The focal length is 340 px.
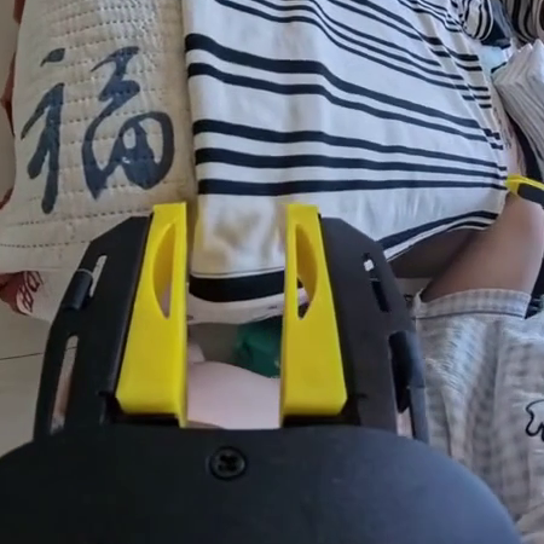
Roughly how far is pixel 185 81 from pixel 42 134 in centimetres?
10.4

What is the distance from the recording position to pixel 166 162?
0.193m

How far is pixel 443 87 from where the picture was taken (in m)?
0.422

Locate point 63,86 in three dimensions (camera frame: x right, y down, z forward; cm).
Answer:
(-13.9, -11.8, 17.5)

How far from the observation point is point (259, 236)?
0.223 m

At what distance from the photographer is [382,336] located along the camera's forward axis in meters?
0.080

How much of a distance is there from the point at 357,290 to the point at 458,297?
2.130ft

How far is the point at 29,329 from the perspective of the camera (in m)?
0.600

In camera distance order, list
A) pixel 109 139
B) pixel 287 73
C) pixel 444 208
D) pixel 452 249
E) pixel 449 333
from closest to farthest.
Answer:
pixel 109 139
pixel 287 73
pixel 444 208
pixel 449 333
pixel 452 249

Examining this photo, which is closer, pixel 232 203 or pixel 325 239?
pixel 325 239

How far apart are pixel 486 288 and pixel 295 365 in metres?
0.695

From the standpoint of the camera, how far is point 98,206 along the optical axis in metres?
0.186

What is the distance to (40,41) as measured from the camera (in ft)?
0.568

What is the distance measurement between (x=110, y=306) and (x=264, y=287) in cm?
15.1

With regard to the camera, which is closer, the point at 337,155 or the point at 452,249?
the point at 337,155

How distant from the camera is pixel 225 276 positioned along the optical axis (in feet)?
0.689

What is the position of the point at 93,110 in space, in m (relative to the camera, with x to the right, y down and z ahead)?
(-0.113, -0.098, 0.178)

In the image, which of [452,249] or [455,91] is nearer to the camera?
[455,91]

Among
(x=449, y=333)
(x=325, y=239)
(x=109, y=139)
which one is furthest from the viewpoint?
(x=449, y=333)

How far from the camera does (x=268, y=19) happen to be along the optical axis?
9.29 inches

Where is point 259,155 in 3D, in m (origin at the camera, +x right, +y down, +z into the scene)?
(-0.008, -0.079, 0.222)

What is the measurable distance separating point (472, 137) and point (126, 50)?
50.3 centimetres

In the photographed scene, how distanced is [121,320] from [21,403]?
76.3 centimetres
